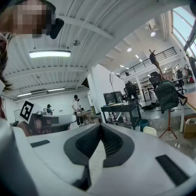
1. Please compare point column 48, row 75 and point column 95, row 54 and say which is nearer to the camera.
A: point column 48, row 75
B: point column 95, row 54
B: point column 95, row 54
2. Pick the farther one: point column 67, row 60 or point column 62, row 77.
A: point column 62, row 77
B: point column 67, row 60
A: point column 62, row 77
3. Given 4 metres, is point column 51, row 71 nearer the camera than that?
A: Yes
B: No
A: Yes
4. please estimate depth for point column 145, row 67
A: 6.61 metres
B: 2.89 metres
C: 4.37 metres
C: 4.37 metres
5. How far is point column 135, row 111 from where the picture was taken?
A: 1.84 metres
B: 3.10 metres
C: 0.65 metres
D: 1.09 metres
A: 1.84 metres
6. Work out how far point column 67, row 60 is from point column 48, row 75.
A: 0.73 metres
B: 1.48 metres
B: 1.48 metres
